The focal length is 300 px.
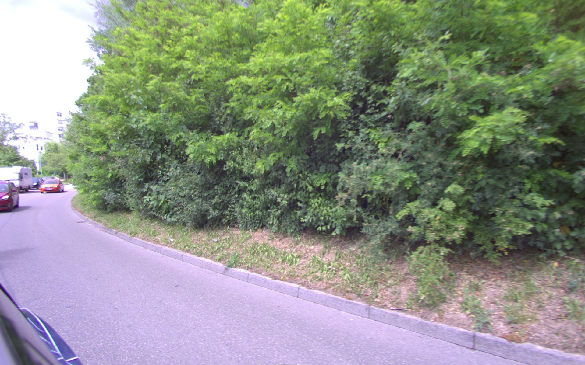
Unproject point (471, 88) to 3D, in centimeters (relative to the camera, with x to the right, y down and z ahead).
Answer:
(190, -94, 315)

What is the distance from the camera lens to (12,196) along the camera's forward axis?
17.3m

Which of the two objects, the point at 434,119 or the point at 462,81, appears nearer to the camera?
the point at 462,81

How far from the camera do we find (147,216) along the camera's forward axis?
910cm

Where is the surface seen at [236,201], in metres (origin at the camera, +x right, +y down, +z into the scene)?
(-1.07, 0.41, 6.27)

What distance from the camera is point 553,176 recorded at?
303 cm

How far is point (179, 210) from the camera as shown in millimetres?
7358

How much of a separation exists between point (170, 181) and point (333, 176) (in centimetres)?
476

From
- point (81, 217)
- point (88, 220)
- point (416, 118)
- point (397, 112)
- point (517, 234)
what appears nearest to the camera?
point (517, 234)

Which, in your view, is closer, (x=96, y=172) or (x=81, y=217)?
(x=96, y=172)

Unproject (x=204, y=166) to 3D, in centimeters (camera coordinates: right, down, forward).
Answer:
(-168, -29, 616)

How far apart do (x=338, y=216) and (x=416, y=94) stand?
1.96 meters

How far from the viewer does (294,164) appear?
189 inches

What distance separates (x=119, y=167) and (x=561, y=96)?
35.1ft

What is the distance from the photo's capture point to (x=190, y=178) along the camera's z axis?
686 centimetres

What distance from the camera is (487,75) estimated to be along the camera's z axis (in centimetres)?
282

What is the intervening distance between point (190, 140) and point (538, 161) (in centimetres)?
575

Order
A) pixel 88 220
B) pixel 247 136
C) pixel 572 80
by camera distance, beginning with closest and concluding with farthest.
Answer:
pixel 572 80 < pixel 247 136 < pixel 88 220

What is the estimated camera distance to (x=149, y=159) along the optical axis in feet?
24.1

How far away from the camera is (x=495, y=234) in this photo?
3202 millimetres

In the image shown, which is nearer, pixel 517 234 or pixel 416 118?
pixel 517 234

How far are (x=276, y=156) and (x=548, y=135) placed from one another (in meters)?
3.40

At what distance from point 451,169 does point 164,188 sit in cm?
640
